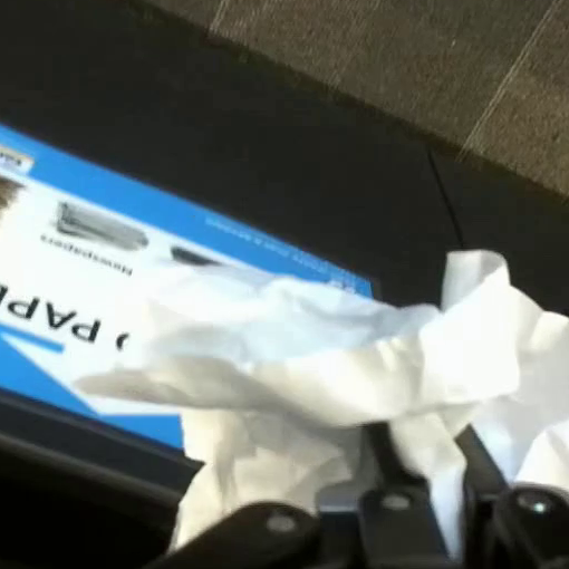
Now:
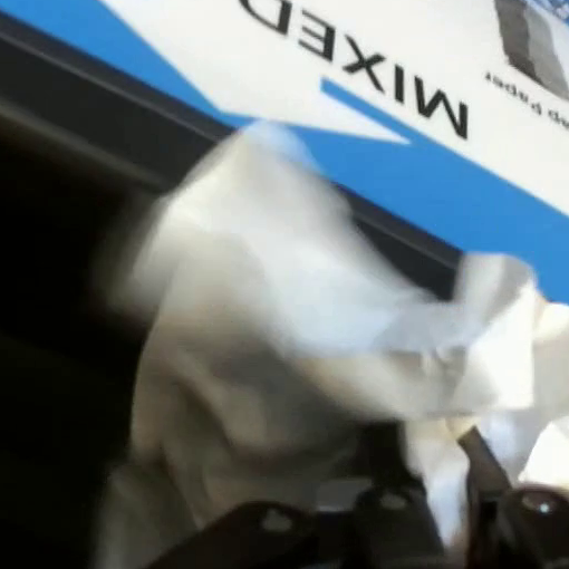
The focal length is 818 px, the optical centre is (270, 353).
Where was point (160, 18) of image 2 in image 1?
[69, 367]
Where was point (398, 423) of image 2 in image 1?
moved
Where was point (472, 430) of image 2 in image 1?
moved
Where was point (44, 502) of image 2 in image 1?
out of view
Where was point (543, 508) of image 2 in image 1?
on the gripper
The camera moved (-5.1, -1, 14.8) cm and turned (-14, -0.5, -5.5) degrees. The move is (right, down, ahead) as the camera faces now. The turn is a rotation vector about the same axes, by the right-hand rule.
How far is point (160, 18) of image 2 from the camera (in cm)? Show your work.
In image 1: (69, 367)
Lens distortion: small
Without the rotation = (69, 367) rotated by (14, 0.5, 5.5) degrees = (80, 145)
Shift in y = 145 - 18 = 127 px
Pixels from centre = 145 - 353 = -208 px
Depth = (focal length · move down - pixels from centre · move ahead) / shift = (818 · (-1) - (-208) · 14.8) / 127 = (-818 - (-3078.4)) / 127 = 2260.4 / 127 = 17.8 cm
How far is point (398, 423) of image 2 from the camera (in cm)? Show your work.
In image 1: it moved, so can't triangulate
Depth by eye ≈ 14.0 cm
